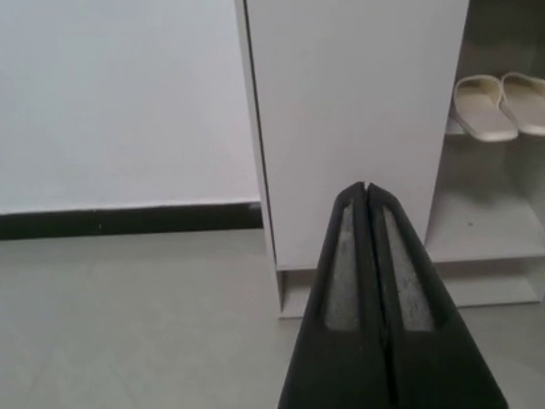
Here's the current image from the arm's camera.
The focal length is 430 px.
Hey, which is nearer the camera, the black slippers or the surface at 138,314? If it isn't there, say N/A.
N/A
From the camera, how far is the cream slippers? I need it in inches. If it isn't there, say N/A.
22.9
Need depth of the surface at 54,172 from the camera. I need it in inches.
33.8
